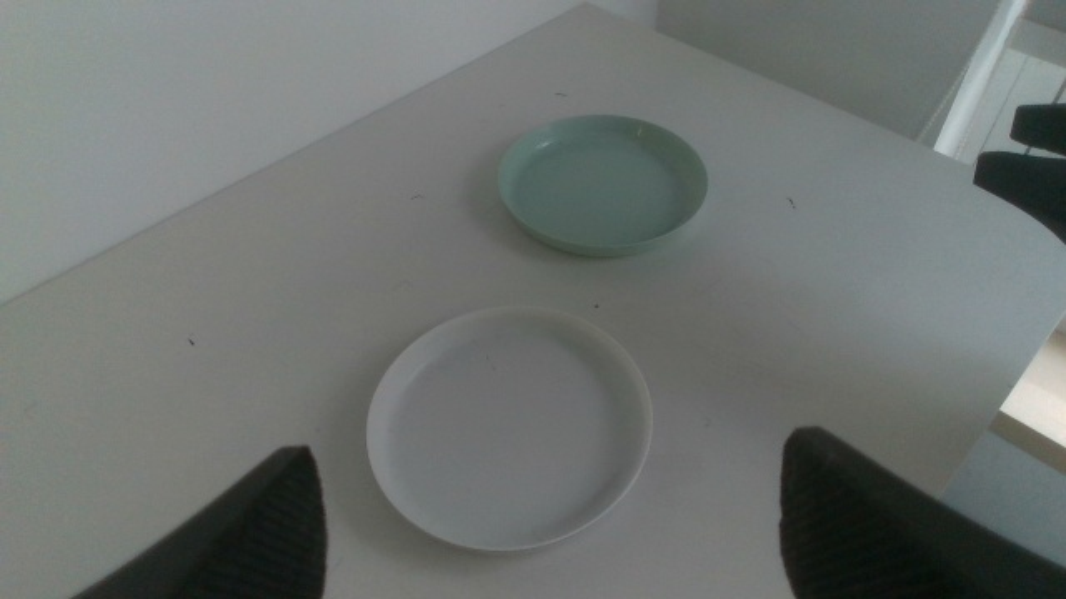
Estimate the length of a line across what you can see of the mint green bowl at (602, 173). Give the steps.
True span ≈ 18.9 cm
Edge pixels: (498, 185), (707, 185)
Span in the image = 707 - 498 = 209 px
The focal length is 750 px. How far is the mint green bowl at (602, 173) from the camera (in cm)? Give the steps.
Depth = focal length · true span / span in the image = 750 · 18.9 / 209 = 67.8 cm
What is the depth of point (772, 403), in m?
0.531
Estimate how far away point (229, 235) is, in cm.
66.2
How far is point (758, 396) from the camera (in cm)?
53.5
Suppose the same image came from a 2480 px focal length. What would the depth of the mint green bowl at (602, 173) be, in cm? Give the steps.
Depth = focal length · true span / span in the image = 2480 · 18.9 / 209 = 224.3 cm
